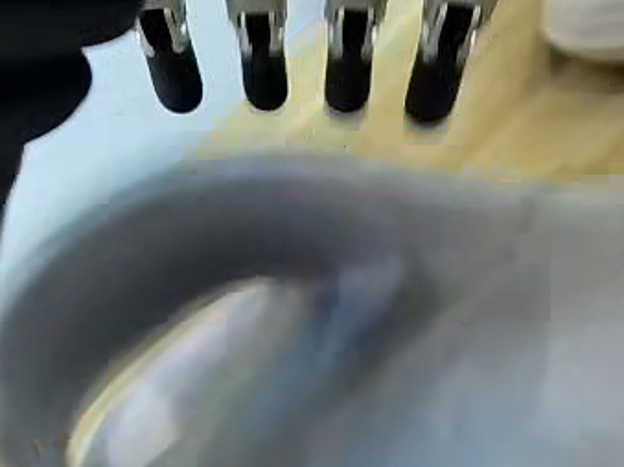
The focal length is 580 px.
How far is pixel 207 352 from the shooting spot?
15.2cm

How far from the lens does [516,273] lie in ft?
0.47

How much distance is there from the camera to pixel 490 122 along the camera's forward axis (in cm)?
19.2

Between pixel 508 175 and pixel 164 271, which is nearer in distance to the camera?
pixel 164 271

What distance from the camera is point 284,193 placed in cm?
13.5

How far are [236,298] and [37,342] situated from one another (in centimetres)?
4.7

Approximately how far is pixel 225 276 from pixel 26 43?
0.10 meters

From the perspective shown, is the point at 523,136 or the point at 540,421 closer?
the point at 540,421

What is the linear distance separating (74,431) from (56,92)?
11.5 cm

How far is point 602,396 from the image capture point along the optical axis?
5.07 inches

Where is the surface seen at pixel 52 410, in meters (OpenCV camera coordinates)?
(-0.060, 0.041, 0.138)

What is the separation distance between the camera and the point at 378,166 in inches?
5.39

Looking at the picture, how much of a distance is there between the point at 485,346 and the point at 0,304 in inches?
4.17

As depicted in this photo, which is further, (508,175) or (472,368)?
(508,175)

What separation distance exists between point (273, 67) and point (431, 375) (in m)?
0.08

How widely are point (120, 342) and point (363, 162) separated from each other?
0.08 meters

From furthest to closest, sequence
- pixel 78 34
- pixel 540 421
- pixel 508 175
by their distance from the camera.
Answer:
1. pixel 508 175
2. pixel 540 421
3. pixel 78 34

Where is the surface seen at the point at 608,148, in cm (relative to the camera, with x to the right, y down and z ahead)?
(8.6, -2.5, 16.7)

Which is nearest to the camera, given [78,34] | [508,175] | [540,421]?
[78,34]

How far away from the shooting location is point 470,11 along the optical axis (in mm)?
114

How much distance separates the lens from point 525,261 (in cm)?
14.2

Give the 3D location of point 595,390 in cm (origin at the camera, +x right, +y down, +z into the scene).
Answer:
(6.2, 3.4, 13.0)

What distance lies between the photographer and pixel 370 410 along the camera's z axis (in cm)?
13.7
